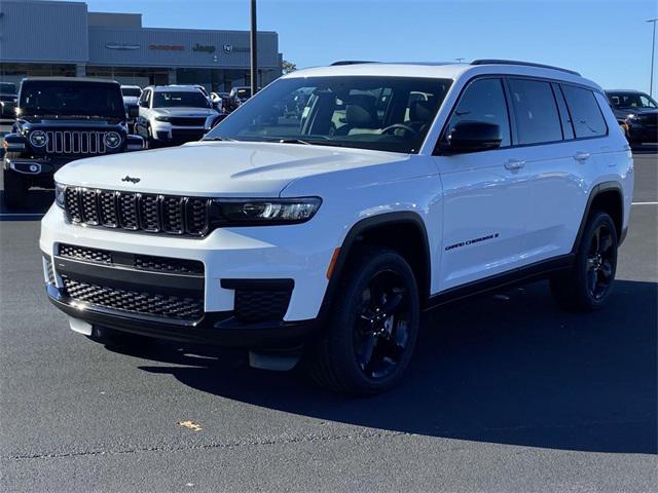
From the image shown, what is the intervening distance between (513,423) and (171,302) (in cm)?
198

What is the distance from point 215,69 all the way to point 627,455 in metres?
64.8

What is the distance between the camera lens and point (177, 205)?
429 cm

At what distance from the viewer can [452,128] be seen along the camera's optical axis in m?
5.33

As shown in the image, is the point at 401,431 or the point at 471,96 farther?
the point at 471,96

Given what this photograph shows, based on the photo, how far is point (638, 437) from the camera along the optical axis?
441 centimetres

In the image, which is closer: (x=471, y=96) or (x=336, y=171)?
(x=336, y=171)

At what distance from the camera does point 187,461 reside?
3.96 metres

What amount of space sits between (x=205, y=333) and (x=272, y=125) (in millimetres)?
2167

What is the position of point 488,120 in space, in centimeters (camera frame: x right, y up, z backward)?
(113, 89, -584)

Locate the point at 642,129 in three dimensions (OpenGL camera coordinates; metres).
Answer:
(11.08, 4.13, -29.25)

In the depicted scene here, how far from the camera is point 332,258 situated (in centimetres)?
434

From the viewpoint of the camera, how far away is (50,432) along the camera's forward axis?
168 inches

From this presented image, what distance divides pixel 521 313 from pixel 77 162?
3.94 metres

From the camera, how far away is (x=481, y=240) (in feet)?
18.3

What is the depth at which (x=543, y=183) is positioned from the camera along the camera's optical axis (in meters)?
6.16

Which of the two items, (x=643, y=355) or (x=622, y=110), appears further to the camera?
(x=622, y=110)

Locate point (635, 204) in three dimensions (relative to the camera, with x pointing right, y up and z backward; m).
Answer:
(5.47, 0.74, -14.74)

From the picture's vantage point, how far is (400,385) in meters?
5.10

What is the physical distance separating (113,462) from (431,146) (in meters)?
2.68

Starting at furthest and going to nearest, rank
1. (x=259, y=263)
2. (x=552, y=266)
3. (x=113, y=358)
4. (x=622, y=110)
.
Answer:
(x=622, y=110) > (x=552, y=266) > (x=113, y=358) > (x=259, y=263)

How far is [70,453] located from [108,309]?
857 millimetres

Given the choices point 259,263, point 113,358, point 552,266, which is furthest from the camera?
point 552,266
